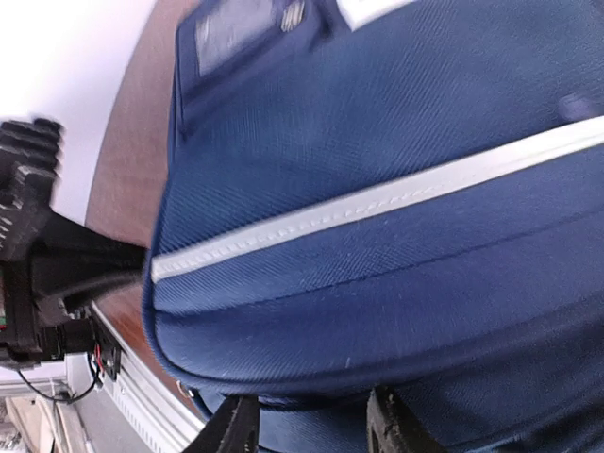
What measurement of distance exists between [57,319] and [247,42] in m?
0.211

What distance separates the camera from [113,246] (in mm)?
155

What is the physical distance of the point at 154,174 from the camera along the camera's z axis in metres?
0.377

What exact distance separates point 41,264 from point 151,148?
31.4cm

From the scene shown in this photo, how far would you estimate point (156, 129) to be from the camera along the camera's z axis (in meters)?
0.392

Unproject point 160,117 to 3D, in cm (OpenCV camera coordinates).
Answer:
(-19.8, -14.6, 38.9)

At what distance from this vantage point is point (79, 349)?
0.404 meters

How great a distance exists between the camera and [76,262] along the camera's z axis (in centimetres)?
13.2

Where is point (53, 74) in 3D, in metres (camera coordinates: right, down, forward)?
(-0.501, -0.297, 0.444)

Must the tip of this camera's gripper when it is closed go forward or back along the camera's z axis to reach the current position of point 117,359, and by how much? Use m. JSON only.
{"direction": "forward", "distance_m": 0.297}

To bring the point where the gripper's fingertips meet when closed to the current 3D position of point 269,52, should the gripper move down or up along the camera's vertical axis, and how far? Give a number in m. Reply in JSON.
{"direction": "up", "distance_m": 0.159}

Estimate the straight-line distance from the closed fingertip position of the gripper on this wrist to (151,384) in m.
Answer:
0.352

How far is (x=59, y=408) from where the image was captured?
0.495 metres

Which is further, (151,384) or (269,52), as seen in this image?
(151,384)

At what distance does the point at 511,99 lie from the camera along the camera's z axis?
0.289 ft

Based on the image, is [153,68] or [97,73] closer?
[153,68]

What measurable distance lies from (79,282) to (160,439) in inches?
12.78

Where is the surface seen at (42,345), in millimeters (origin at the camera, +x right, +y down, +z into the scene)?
(-385, 177, 332)

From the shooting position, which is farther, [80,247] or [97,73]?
[97,73]

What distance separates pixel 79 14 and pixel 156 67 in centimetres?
28.9

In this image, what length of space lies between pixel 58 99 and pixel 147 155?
1.063 feet

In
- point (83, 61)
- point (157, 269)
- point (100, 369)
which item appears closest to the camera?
point (157, 269)

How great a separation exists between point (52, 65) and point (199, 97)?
540 millimetres

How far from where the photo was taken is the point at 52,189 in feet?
0.236

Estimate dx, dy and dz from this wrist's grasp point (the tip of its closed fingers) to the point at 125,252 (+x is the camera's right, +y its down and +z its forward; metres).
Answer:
(-0.104, -0.039, 0.067)

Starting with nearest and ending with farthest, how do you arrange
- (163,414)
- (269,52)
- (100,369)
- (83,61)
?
(269,52) → (163,414) → (100,369) → (83,61)

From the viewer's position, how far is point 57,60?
441 millimetres
